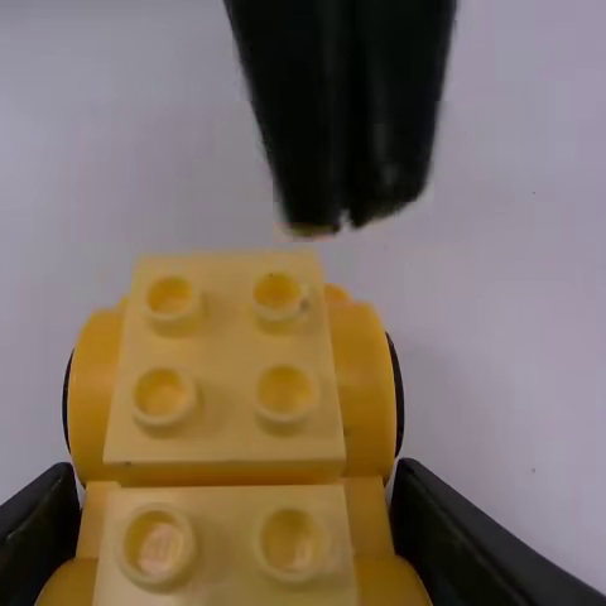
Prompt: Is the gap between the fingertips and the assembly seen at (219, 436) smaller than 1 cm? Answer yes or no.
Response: No

